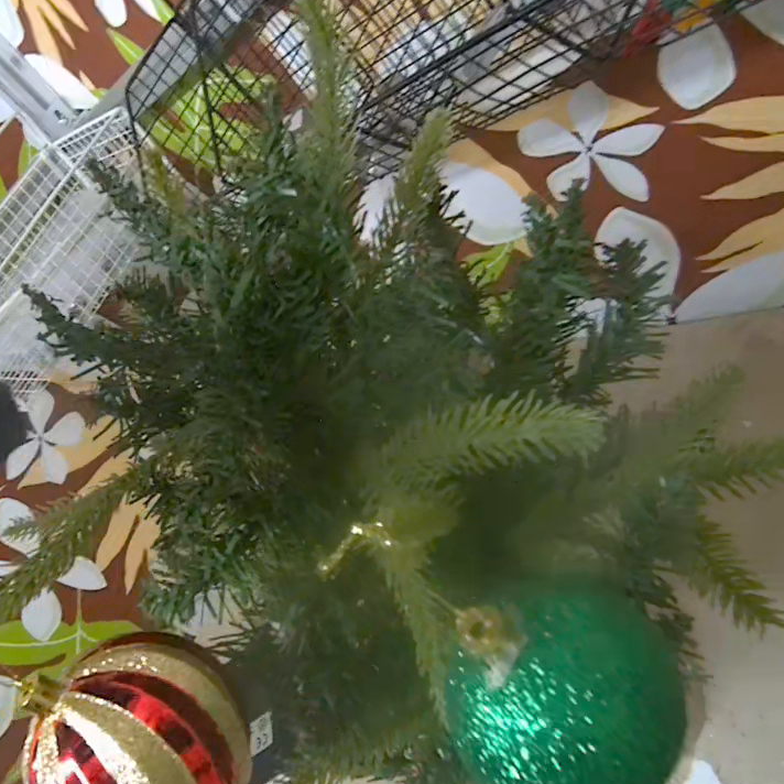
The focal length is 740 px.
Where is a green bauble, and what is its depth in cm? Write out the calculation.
Pixel: (568, 676)
Edges: (448, 716), (683, 697)
Apparent span = sqrt((683 - 448)^2 + (716 - 697)^2) = 236 px
True span ≈ 5.4 cm
Depth = focal length * true span / apparent span = 740 * 5.4 / 236 = 16.9 cm
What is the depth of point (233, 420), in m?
0.260
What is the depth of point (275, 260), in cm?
23.9
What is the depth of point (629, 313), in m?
0.299
